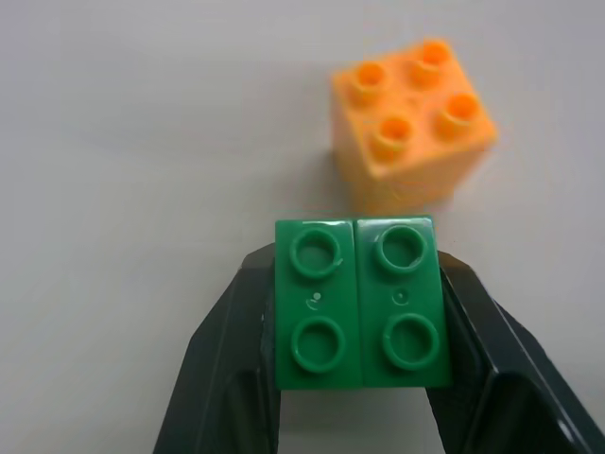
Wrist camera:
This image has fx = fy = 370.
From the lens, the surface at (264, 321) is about 6.6 cm away.
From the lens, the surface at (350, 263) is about 7.6 cm away.
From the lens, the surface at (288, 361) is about 7.2 cm away.
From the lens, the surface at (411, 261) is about 7.5 cm away.
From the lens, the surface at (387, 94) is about 9.1 cm away.
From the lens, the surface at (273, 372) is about 7.0 cm away.
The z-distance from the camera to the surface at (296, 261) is 7.4 cm.
